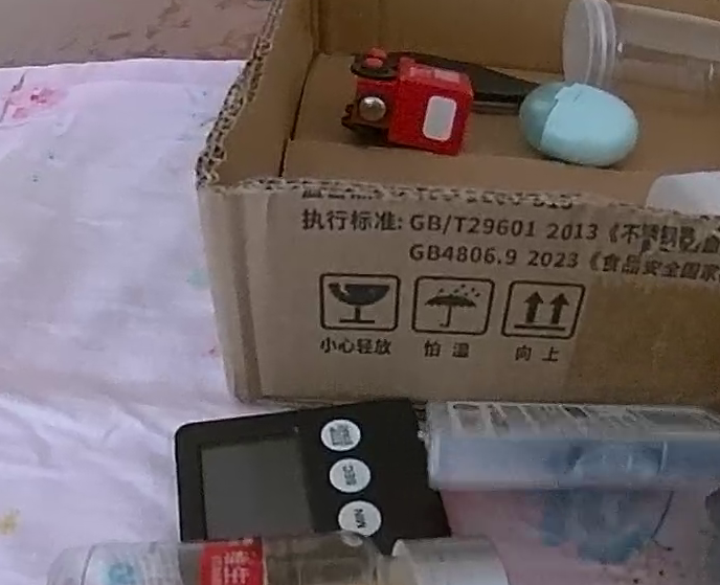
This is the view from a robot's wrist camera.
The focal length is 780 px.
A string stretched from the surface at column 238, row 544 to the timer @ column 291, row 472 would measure 6 centimeters.
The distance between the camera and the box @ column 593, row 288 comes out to 19 centimeters.
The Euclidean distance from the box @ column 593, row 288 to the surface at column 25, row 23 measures 46 centimeters.
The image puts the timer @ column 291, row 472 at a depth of 20 centimeters.
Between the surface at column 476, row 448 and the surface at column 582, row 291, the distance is 5 centimeters.
